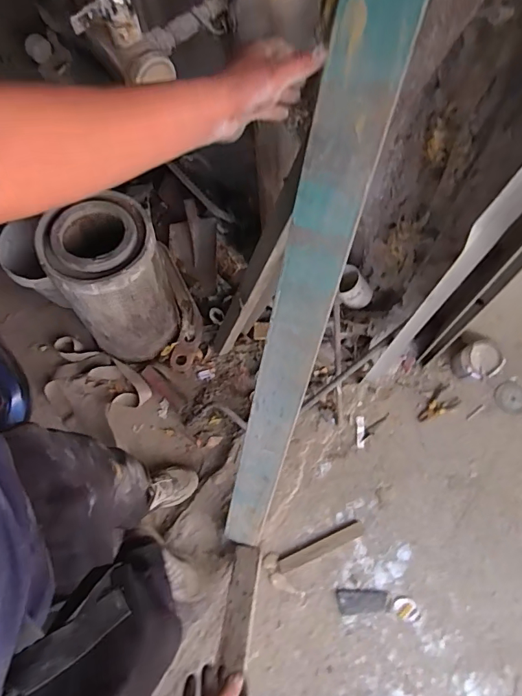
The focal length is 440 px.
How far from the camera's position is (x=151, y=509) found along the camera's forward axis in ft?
4.22

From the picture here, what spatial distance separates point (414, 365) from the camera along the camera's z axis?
1.40m

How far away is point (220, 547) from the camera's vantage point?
1270 mm

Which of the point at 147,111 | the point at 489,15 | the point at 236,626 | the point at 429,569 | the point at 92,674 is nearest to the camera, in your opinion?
the point at 147,111

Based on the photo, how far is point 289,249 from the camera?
713 mm

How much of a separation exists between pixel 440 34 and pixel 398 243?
71.4 cm

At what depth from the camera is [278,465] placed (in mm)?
1009

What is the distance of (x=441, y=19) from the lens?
1.713 ft

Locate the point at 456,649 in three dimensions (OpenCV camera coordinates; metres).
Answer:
(0.529, 0.817, 1.192)

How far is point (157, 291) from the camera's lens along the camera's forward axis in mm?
1212

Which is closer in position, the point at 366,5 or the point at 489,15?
the point at 366,5

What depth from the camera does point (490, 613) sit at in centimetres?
121.5

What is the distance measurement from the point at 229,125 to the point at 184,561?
1178 millimetres

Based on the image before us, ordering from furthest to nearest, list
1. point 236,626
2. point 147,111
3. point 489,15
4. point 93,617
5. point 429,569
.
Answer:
point 429,569 → point 236,626 → point 489,15 → point 93,617 → point 147,111

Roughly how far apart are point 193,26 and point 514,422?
4.352 ft

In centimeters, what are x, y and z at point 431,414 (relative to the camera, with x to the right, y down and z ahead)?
(53.2, 20.7, 137.1)

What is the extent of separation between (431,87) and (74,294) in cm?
90.1

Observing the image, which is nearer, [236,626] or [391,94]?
[391,94]

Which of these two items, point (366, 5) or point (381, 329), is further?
point (381, 329)

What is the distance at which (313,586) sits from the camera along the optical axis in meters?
1.25

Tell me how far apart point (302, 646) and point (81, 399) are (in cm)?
99.2

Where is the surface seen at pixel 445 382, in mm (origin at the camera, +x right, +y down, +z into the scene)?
(579, 109, 1384)

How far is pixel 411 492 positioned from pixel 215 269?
976mm
